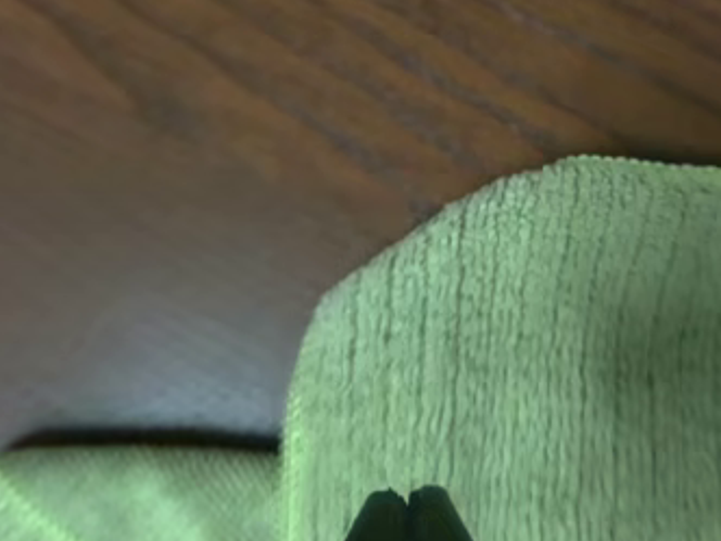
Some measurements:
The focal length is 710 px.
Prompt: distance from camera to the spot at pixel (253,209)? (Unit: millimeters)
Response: 183

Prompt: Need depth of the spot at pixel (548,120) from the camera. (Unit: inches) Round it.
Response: 7

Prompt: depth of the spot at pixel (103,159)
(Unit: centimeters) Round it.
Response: 19

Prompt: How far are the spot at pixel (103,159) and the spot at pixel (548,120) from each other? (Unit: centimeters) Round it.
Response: 12

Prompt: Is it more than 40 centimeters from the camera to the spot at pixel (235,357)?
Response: no

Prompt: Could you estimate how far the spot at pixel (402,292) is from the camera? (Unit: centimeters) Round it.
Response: 17

